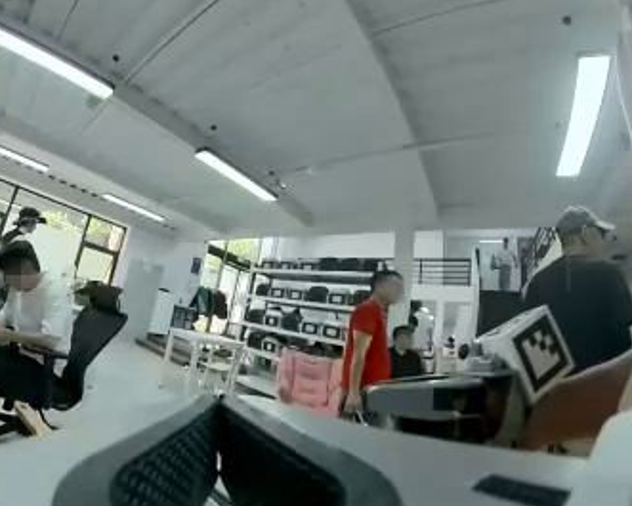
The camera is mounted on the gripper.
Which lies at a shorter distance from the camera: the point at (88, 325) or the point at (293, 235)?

The point at (88, 325).

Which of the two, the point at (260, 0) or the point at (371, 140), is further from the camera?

The point at (371, 140).

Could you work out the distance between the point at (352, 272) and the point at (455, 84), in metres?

2.44 m.

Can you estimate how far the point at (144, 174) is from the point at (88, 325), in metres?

3.13 m.

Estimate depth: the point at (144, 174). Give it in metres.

3.75 m.

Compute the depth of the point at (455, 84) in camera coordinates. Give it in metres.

2.07 m.

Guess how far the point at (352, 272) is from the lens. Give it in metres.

3.89 m.

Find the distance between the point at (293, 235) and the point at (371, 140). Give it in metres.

2.45 m.

